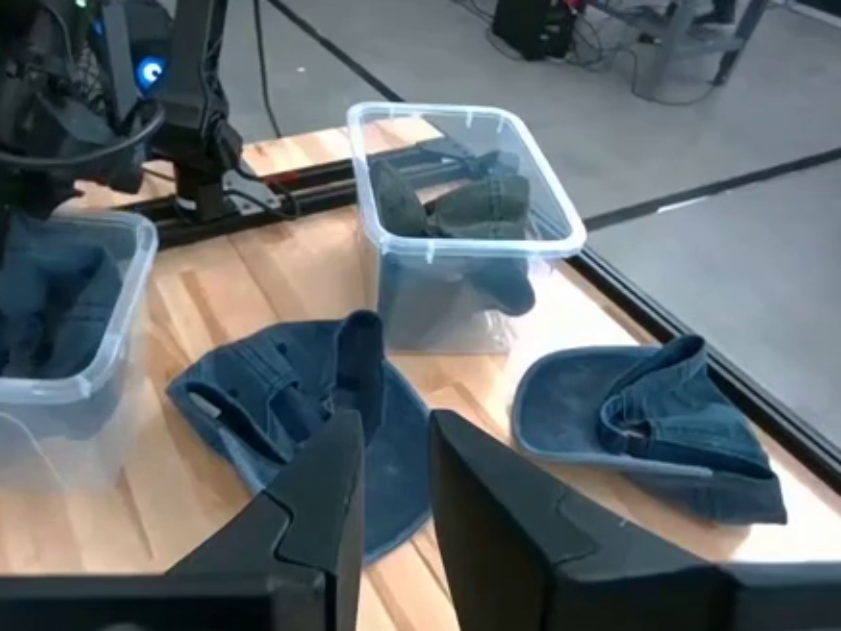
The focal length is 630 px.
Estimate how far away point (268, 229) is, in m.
0.739
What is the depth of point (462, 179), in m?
0.842
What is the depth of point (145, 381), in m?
0.562
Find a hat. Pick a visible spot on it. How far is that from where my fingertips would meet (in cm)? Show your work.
Where the fingertips would meet: pixel (408, 442), depth ≈ 10.9 cm
Hat: pixel (622, 408), depth ≈ 55.3 cm
Ahead = object depth - fingertip depth = 55.3 - 10.9 = 44.4 cm
Right of the fingertips ≈ 23.3 cm
Down from the fingertips ≈ 4.6 cm
Total distance = √(ahead² + right² + down²) = √(44.4² + 23.3² + 4.6²) = 50.4 cm
